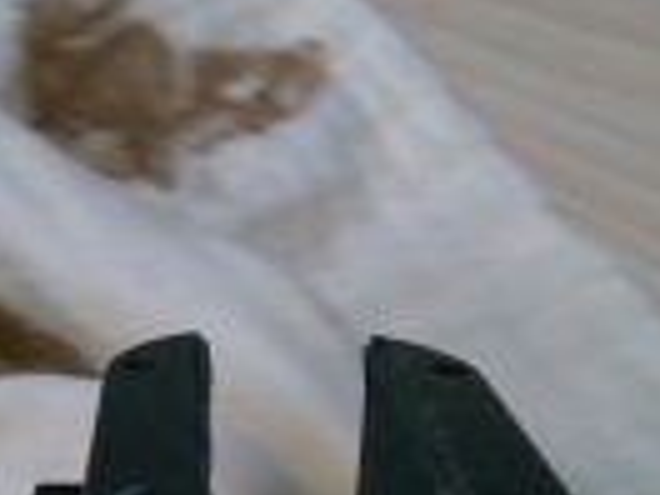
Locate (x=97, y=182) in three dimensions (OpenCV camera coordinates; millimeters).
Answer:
(-35, -10, 163)

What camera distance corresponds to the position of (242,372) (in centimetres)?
12.4

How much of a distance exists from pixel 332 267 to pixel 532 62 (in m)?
0.062

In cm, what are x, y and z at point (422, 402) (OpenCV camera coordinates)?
(0.7, 1.2, 8.6)

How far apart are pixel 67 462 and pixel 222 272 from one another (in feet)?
0.115

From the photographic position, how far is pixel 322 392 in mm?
123

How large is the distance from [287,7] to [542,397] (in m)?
0.101

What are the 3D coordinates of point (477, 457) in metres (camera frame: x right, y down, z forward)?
(0.010, 0.015, 0.078)

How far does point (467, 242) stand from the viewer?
0.635 feet

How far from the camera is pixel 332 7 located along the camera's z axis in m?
0.230

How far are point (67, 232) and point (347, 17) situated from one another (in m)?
0.097

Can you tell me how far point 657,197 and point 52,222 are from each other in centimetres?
10.6

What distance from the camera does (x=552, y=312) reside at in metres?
0.185

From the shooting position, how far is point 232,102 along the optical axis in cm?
21.4

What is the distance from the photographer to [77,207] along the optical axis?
0.155 m

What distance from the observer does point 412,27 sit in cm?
22.7

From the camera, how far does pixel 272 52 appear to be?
22.3 cm

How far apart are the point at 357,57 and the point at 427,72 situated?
0.014 m
